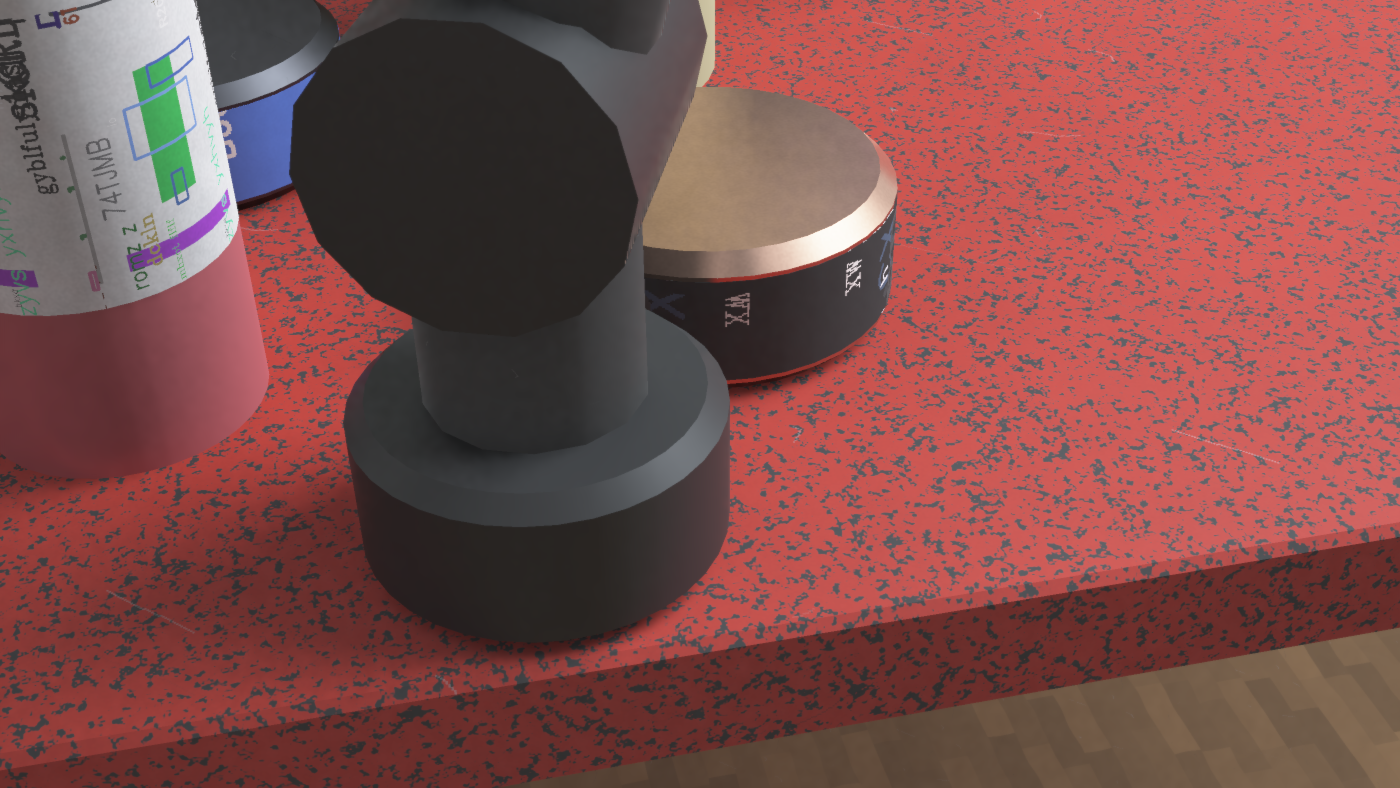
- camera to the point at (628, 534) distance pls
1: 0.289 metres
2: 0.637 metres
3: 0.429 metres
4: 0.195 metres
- 1
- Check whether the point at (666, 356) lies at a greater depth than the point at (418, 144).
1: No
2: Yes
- 2
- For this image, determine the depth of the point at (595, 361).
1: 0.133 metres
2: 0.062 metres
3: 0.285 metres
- 3
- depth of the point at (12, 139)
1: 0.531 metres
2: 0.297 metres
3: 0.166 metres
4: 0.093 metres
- 2
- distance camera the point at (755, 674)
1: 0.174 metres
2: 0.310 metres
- 2
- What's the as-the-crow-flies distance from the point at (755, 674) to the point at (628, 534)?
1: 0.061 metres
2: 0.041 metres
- 2
